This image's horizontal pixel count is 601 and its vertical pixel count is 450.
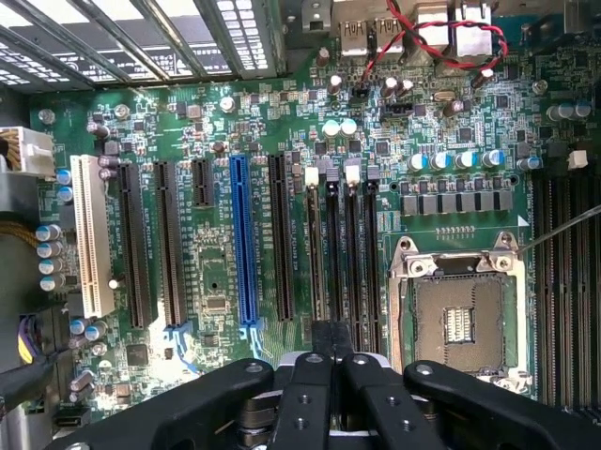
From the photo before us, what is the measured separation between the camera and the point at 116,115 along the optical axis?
0.669ft

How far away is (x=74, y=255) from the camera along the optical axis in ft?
0.69

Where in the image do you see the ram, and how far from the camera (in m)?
(332, 262), 0.205 m

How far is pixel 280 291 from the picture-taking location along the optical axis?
0.672 feet

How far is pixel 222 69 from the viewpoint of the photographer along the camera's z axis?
7.78 inches

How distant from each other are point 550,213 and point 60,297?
11.05 inches

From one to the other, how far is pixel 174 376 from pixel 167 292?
52 millimetres

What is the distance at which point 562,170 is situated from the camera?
7.59 inches

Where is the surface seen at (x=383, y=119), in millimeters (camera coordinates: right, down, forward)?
(46, -61, 203)

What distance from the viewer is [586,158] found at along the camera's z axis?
186 mm

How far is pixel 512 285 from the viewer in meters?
0.21

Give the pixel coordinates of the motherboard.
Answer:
(216, 282)

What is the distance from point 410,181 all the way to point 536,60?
9.6cm

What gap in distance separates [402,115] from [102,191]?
169 millimetres

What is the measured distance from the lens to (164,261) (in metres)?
0.20

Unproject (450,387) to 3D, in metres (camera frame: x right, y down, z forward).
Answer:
(0.038, 0.040, 0.093)
